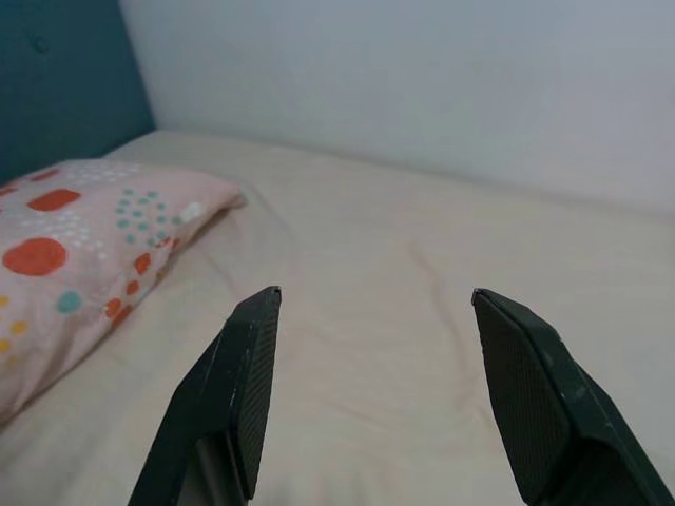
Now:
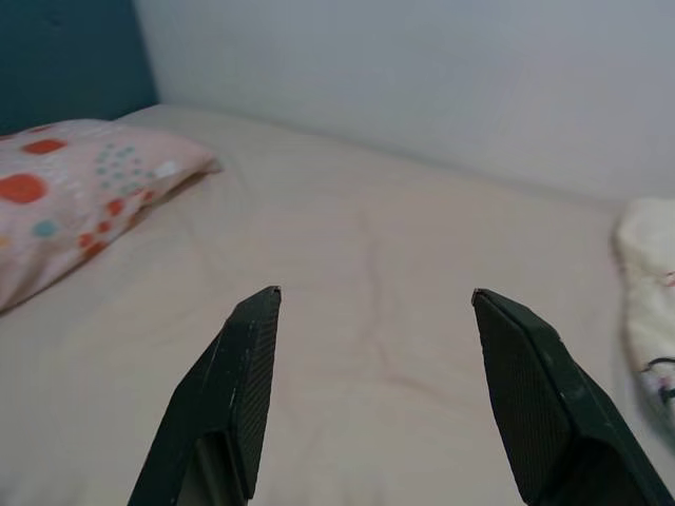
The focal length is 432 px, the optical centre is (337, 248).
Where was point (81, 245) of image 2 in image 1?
[109, 312]
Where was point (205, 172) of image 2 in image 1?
[228, 207]
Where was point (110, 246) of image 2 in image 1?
[138, 307]
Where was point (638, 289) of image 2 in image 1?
out of view
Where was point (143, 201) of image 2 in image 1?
[171, 251]
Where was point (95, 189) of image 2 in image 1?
[119, 245]
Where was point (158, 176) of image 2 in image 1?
[184, 221]
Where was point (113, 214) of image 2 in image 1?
[141, 271]
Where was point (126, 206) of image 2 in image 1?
[153, 259]
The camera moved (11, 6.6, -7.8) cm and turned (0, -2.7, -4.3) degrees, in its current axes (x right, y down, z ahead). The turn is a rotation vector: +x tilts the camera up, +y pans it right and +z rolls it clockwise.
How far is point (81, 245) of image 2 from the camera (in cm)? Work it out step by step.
Match in image 1: (109, 312)
Lens distortion: small
Corrected for the turn = (109, 312) rotated by (0, 2.7, 4.3) degrees = (130, 294)
Disparity in x = 130 - 81 = 49 px
Pixels from centre = 130 - 337 = -207 px
Depth = (focal length * move right - pixels from centre * move ahead) / disparity = (432 * 11 - (-207) * (-7.8)) / 49 = (4752 - 1614.6) / 49 = 3137.4 / 49 = 64.0 cm
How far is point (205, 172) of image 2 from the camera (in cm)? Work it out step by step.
Match in image 1: (228, 207)
Lens distortion: small
Corrected for the turn = (228, 207) rotated by (0, 2.7, 4.3) degrees = (253, 200)
Disparity in x = 253 - 205 = 48 px
Pixels from centre = 253 - 337 = -84 px
Depth = (focal length * move right - pixels from centre * move ahead) / disparity = (432 * 11 - (-84) * (-7.8)) / 48 = (4752 - 655.2) / 48 = 4096.8 / 48 = 85.4 cm
